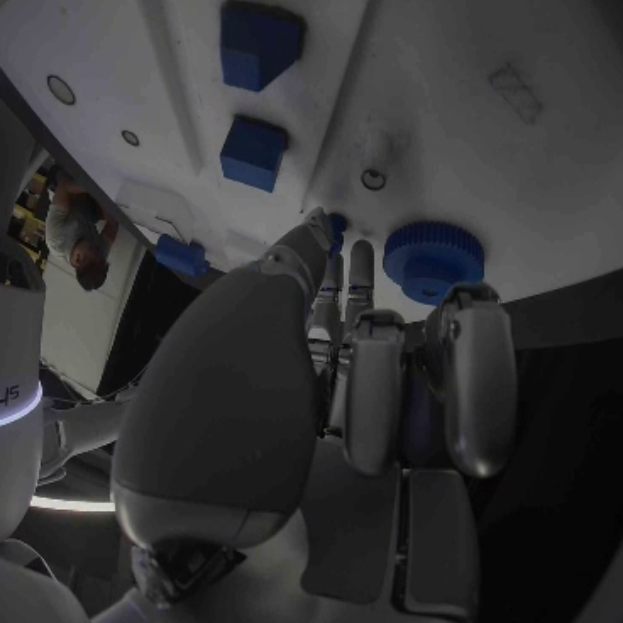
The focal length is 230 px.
Question: From where the camera sits, does the surface at (405, 244) lie nearer than the surface at (459, 92)? (yes/no)
Answer: no

Question: Verify: the surface at (156, 143) has smaller depth from the camera than the surface at (410, 121). (yes/no)
Answer: no

Question: Camera-to-surface at (178, 137) range, in centimeters?
Answer: 9.1

